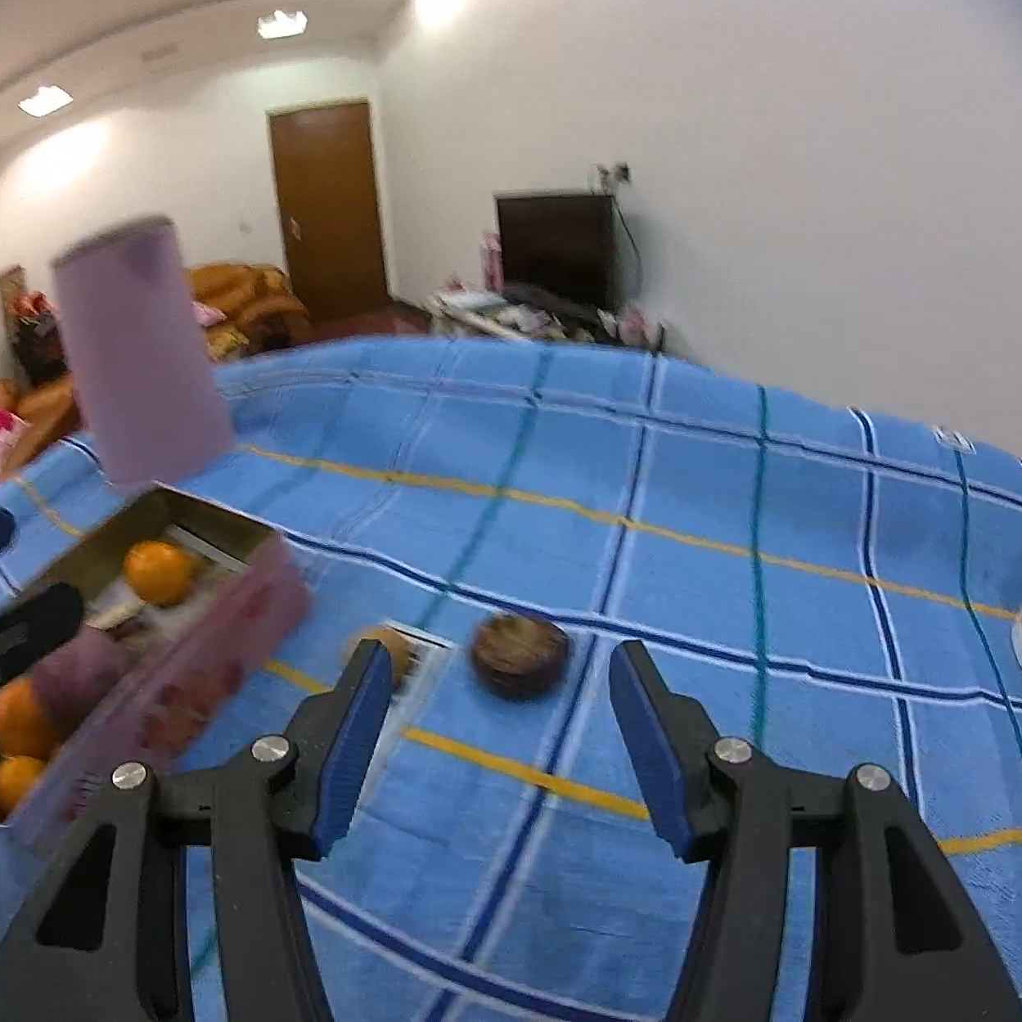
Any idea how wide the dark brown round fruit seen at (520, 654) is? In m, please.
0.040 m wide.

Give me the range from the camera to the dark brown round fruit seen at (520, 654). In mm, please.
It's about 189 mm away.

